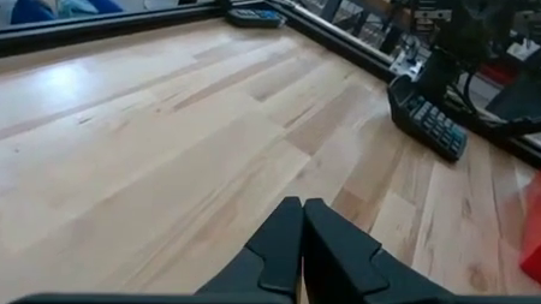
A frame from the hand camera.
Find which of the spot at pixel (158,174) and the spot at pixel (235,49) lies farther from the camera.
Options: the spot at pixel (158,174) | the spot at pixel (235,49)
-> the spot at pixel (235,49)
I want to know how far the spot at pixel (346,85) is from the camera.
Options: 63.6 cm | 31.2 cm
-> 63.6 cm
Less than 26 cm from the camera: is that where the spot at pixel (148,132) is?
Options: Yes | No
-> No
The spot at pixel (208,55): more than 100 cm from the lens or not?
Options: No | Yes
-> No
